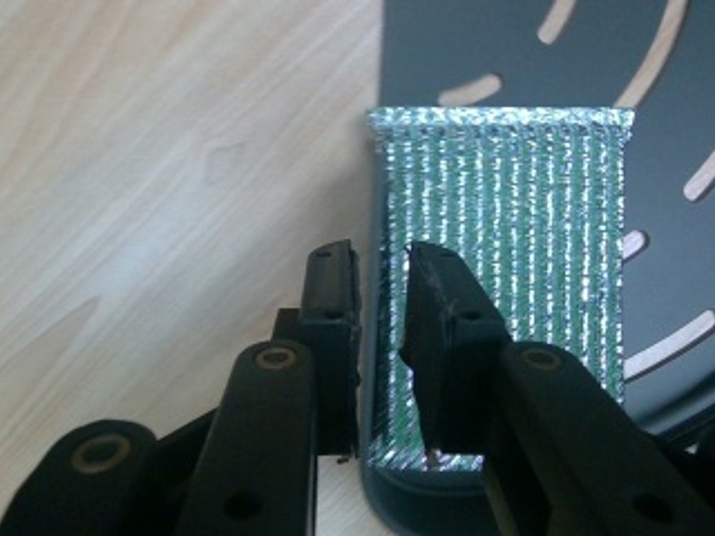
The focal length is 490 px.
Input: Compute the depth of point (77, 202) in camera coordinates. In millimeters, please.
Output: 189
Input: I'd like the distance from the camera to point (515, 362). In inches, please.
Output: 2.9
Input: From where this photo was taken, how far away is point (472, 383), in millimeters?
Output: 80
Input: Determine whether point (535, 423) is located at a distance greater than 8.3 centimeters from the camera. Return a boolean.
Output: false
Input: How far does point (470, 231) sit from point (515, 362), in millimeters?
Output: 71
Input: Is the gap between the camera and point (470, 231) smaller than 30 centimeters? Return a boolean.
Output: true
